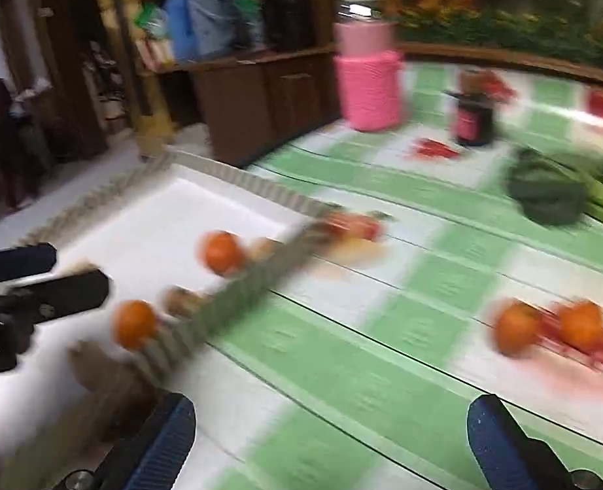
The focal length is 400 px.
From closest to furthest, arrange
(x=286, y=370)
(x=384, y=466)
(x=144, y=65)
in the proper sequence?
(x=384, y=466) → (x=286, y=370) → (x=144, y=65)

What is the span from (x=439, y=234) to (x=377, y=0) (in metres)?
0.316

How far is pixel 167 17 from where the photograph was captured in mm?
1571

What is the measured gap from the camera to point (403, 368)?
0.706 ft

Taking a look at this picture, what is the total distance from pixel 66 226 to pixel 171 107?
75.21 inches

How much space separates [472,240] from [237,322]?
0.623ft

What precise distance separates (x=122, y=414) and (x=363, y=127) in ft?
1.438

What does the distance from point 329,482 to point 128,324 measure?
15.7cm

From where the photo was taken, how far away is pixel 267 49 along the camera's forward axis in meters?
1.501

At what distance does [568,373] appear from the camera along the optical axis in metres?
0.186

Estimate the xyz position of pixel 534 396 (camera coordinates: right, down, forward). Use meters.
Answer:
(0.126, 0.080, 0.181)

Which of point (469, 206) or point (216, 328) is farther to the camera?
point (469, 206)

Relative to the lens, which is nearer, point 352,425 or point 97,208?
point 352,425

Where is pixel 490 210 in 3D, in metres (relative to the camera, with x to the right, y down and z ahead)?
(0.166, -0.033, 0.328)

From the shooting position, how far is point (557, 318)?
8.61 inches

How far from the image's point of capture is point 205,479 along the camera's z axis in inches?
6.93

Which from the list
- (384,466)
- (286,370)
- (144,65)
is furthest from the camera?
(144,65)

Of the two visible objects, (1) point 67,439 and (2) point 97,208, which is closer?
(1) point 67,439

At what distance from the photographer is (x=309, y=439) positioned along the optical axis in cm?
18.8

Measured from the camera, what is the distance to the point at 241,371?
232mm

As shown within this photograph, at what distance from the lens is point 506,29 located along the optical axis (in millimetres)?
1033

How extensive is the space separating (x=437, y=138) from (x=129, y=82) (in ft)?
7.159

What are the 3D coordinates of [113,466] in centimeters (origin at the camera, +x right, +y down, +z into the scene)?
(-4.3, 4.8, 7.3)
